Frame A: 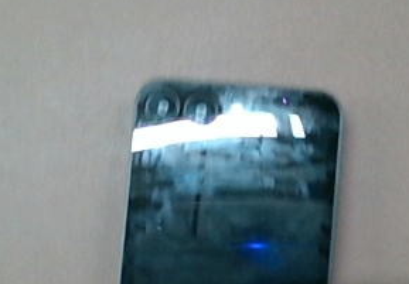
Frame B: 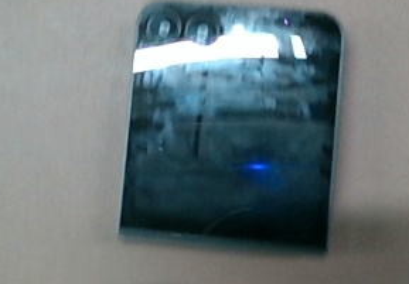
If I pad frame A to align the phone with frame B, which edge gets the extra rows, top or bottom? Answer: Bottom
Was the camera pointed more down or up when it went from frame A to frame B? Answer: Down
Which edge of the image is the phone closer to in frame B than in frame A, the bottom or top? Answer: Top
